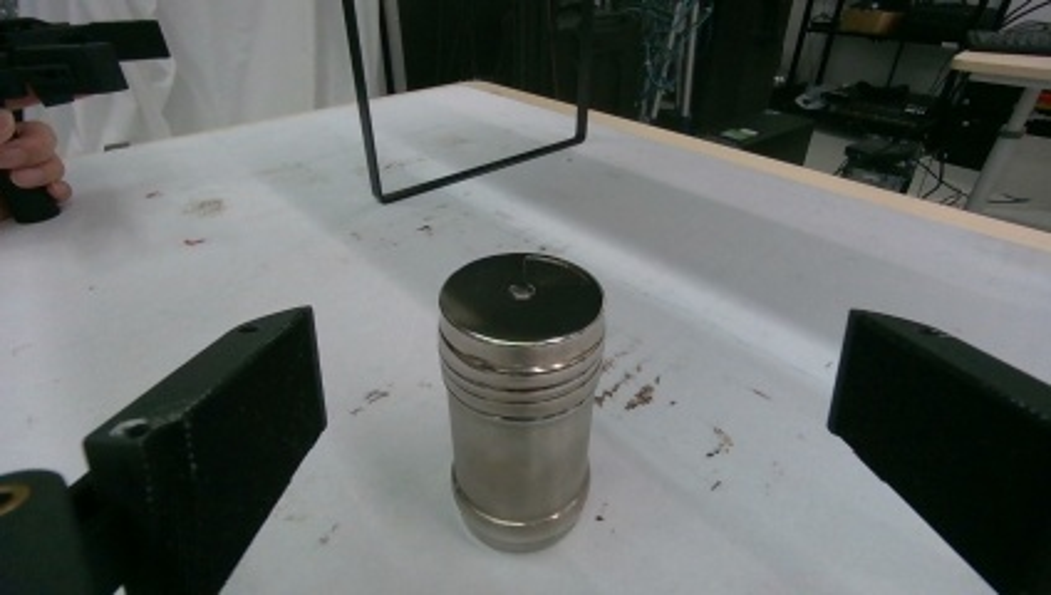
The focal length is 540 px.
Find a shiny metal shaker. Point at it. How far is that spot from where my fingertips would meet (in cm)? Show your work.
Where the fingertips would meet: pixel (567, 327), depth ≈ 11.2 cm
Shiny metal shaker: pixel (519, 303), depth ≈ 12.6 cm
Ahead = object depth − fingertip depth = 12.6 − 11.2 = 1.4 cm
Right of the fingertips ≈ -1.0 cm
Down from the fingertips ≈ -0.5 cm
Straight-line distance = √(ahead² + right² + down²) = √(1.4² + (-1.0)² + (-0.5)²) = 1.8 cm
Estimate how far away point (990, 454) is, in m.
0.068
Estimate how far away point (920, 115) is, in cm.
232.7
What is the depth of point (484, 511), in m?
0.152
